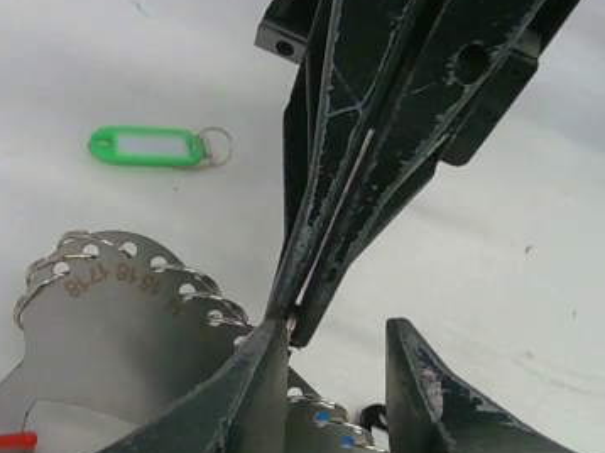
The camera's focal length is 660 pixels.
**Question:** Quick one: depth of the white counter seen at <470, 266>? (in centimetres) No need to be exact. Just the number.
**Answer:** 30

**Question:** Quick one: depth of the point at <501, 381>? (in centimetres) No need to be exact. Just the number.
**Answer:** 27

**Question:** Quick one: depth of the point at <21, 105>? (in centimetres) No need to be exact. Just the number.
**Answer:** 29

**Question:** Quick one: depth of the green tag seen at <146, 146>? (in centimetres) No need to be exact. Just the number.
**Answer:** 29

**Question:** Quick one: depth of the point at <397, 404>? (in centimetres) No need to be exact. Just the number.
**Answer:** 11

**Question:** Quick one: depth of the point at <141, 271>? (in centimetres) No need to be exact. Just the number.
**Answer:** 17

